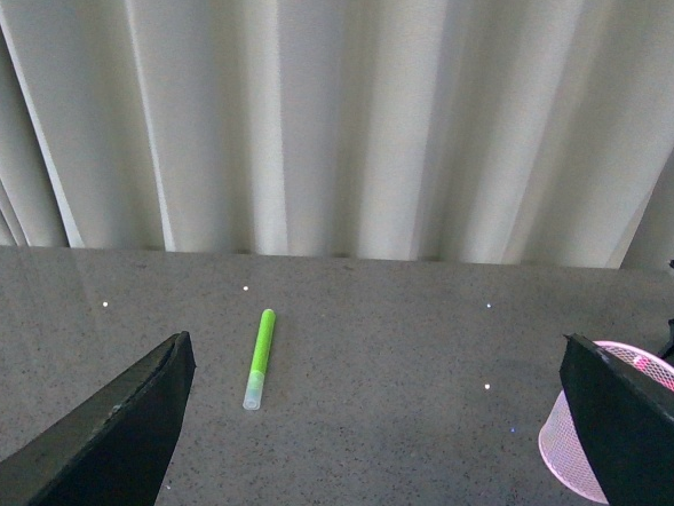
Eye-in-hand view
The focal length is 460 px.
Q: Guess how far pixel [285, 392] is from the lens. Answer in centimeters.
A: 44.1 cm
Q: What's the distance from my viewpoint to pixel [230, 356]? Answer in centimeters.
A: 47.7 cm
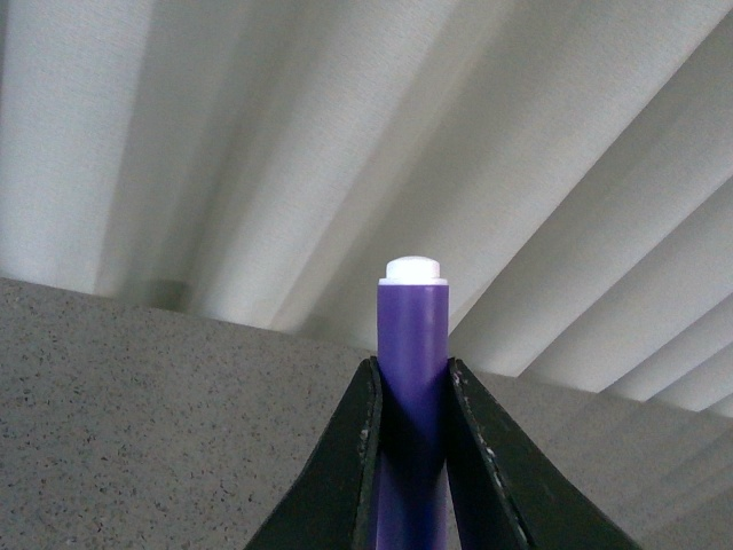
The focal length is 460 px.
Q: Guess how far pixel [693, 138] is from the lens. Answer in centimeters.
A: 38.1 cm
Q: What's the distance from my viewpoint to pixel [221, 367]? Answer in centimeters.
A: 34.4 cm
